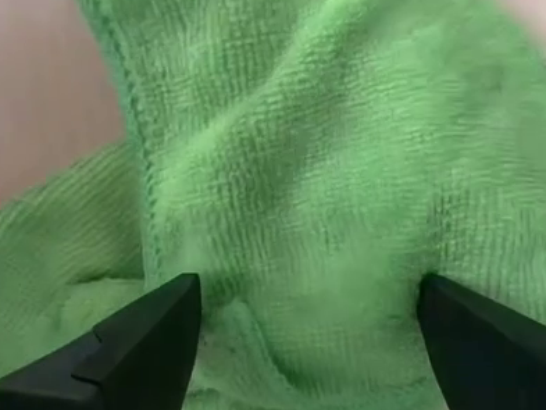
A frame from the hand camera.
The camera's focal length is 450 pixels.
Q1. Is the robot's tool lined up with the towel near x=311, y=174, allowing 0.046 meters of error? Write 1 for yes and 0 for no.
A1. 1

